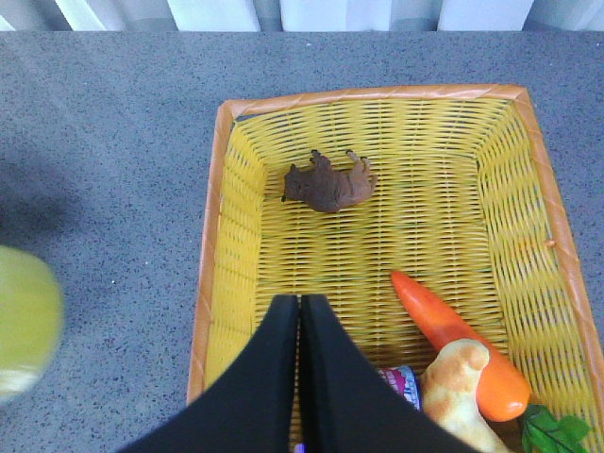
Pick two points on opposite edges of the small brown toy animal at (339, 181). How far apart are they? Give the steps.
True size ≈ 9.0 cm
Opposite edges: (285, 181), (377, 181)
Apparent size = 377 − 285 = 92 px
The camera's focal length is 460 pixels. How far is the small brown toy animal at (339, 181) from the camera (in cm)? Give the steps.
Depth = focal length × true size ÷ apparent size = 460 × 9.0 ÷ 92 = 45.0 cm
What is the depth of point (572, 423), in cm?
31.9
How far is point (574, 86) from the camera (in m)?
0.51
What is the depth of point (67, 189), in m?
0.49
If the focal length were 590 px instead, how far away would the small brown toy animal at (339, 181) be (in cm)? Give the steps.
Depth = focal length × true size ÷ apparent size = 590 × 9.0 ÷ 92 = 57.7 cm
